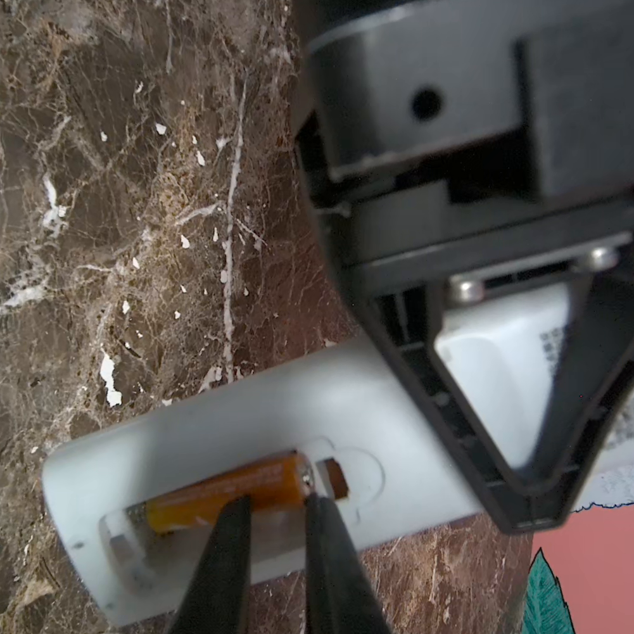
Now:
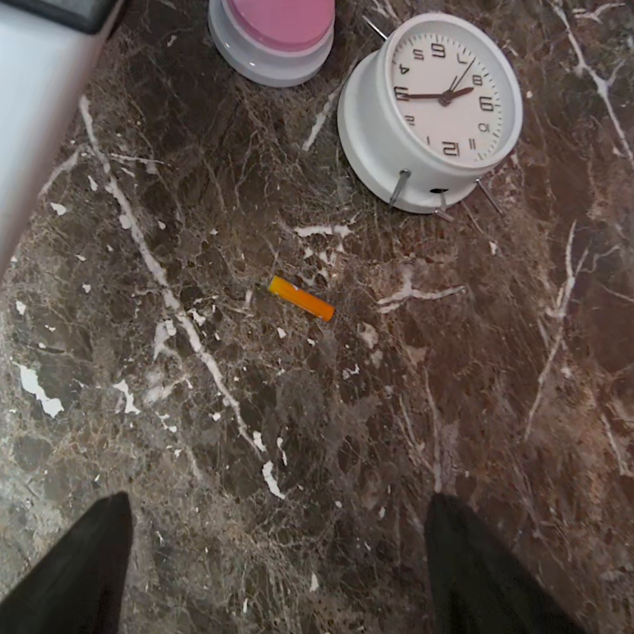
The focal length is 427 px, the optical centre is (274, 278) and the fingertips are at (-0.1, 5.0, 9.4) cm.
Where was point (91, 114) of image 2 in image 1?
[237, 181]
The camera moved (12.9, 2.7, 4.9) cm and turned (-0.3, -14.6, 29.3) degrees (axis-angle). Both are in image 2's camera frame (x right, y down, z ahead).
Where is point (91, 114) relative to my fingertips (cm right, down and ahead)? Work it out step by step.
Match in image 1: (237, 181)
Lens distortion: small
With the camera's turn undone = (237, 181) rotated by (0.3, 14.6, -29.3) degrees = (298, 182)
Shift in x = 298 - 91 = 207 px
Pixels from centre = 298 - 274 = 24 px
Depth = (focal length · move right - pixels from centre · move ahead) / shift = (427 · 12.9 - 24 · 4.9) / 207 = (5508.3 - 117.6) / 207 = 5390.7 / 207 = 26.0 cm
Right of the camera ≈ -11.2 cm
Down from the camera ≈ -9.4 cm
From the fingertips = (right, down, depth) - fingertips = (-11.2, -9.4, 26.0) - (-0.1, 5.0, 9.4) = (-11.1, -14.4, 16.6) cm
If I closed now, would that point be between the fingertips? no
